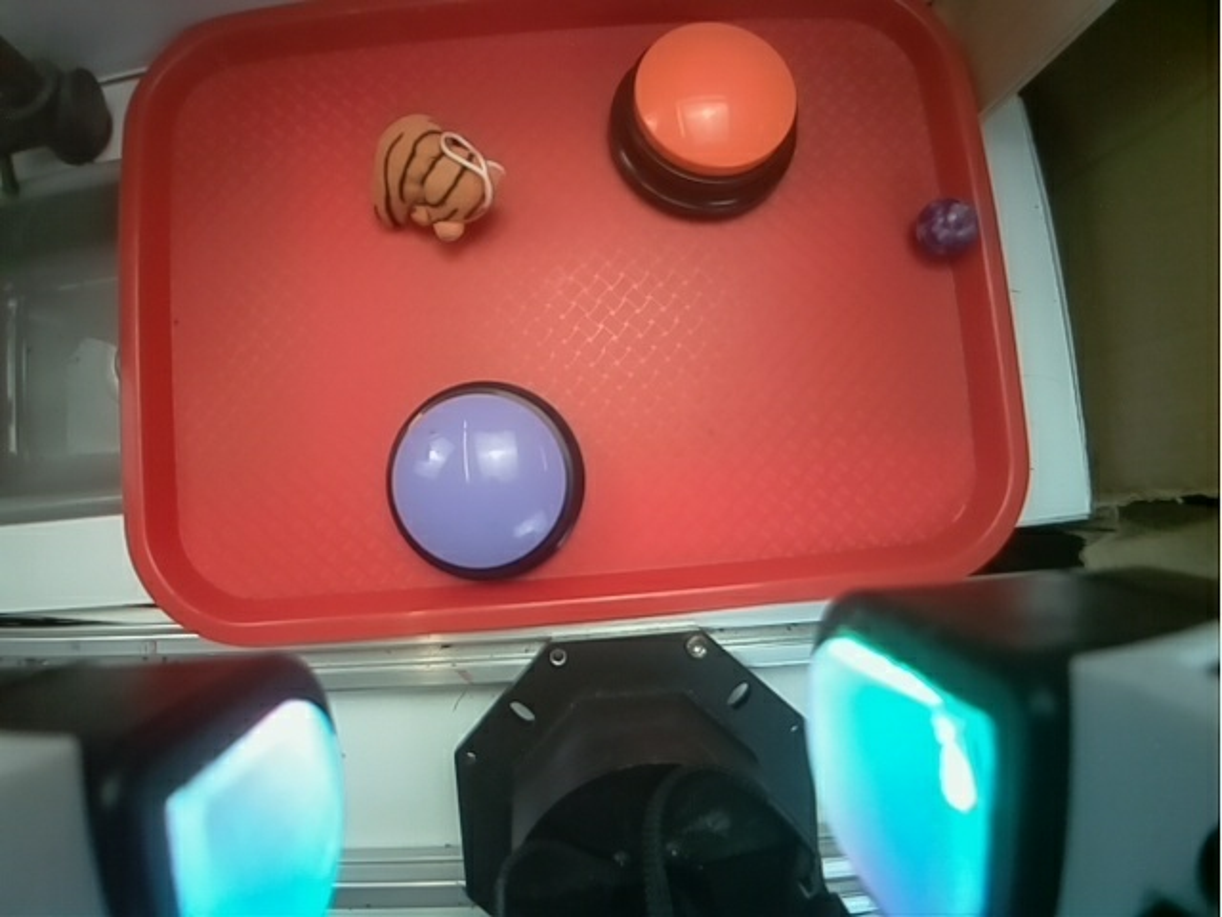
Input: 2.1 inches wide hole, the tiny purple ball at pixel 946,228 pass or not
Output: yes
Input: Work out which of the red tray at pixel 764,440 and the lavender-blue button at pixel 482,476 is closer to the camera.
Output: lavender-blue button
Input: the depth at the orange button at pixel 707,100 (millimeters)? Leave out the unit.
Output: 259
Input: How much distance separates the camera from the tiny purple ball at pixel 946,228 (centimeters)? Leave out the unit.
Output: 27.8
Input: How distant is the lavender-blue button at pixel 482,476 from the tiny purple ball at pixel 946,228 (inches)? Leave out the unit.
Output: 9.3
